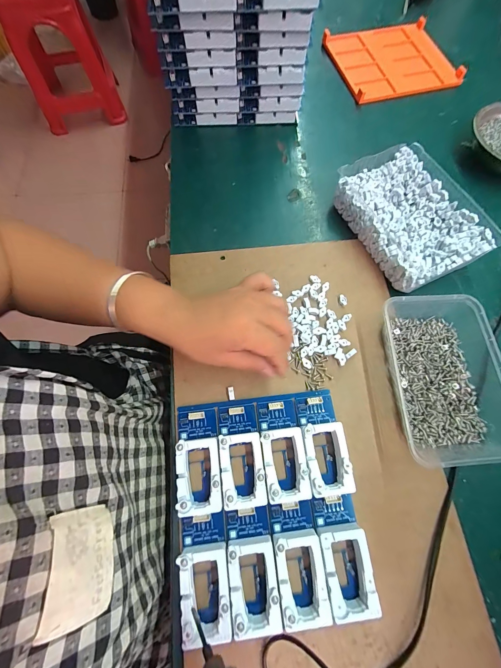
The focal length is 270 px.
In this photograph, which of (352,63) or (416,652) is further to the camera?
(352,63)

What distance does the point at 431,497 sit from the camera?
0.872ft

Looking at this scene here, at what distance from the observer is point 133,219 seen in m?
1.479

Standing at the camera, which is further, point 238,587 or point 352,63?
point 352,63

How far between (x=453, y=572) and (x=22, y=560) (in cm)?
33.5

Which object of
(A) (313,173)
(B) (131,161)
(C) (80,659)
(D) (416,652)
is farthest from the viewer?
(B) (131,161)

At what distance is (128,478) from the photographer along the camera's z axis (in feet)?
0.789

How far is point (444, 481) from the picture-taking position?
0.884ft

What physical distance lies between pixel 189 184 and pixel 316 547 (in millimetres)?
451

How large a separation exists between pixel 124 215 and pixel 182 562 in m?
1.627

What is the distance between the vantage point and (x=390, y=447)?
0.919ft

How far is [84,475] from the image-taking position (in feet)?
0.594

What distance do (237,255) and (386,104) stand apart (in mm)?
375

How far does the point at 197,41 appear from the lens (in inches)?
12.99

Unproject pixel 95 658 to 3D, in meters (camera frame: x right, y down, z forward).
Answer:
(-0.088, 0.185, 0.157)

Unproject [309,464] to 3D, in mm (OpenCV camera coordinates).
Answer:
(56, 123, 260)

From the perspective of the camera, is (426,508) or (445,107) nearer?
(426,508)

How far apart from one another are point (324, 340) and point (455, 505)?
0.666 ft

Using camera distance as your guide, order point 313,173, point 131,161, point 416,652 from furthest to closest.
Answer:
point 131,161 → point 313,173 → point 416,652

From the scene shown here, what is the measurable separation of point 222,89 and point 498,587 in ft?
2.090

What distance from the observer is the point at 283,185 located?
390mm

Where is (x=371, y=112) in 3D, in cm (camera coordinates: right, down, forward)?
(19.5, -35.8, 44.4)

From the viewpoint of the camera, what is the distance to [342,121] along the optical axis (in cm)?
43.9
